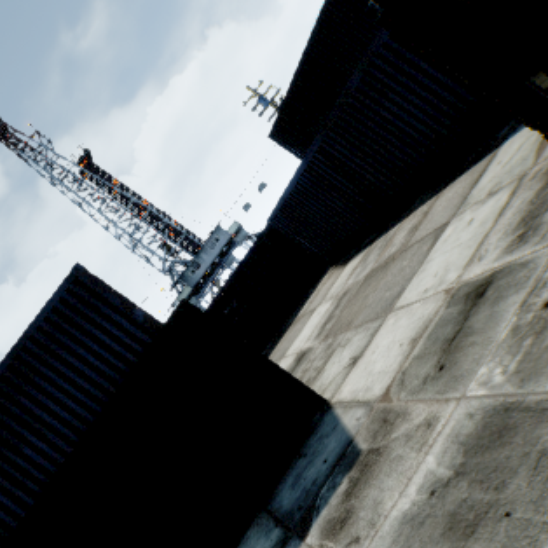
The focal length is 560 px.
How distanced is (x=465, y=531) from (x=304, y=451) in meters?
4.82

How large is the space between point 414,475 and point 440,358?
175cm

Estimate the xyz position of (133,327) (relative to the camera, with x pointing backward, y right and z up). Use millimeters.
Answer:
(-13366, -3502, -1370)

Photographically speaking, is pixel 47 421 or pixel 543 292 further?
pixel 47 421

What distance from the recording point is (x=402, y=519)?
15.8 ft

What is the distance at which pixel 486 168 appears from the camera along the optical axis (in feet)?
35.9

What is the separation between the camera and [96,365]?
1294 cm

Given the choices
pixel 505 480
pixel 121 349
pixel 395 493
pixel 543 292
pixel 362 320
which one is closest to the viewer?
pixel 505 480

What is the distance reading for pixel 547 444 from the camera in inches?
157

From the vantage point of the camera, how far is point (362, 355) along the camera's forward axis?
958cm

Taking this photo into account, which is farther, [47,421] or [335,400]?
[47,421]

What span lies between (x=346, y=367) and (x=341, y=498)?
385cm

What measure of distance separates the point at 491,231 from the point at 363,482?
13.2ft

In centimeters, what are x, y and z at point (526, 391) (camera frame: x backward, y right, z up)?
(-465, 193, -97)

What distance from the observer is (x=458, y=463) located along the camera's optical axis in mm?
4718

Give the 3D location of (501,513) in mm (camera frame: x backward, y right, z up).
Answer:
(-3827, 1488, -1625)

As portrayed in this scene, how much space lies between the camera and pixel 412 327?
8.26 meters

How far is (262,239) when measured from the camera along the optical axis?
24.9m

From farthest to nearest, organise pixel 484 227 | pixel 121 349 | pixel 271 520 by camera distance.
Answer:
pixel 121 349, pixel 484 227, pixel 271 520

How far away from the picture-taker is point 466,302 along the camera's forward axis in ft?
23.3

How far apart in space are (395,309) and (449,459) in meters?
4.97

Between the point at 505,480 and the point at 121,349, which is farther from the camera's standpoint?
the point at 121,349

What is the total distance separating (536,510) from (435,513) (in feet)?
3.37
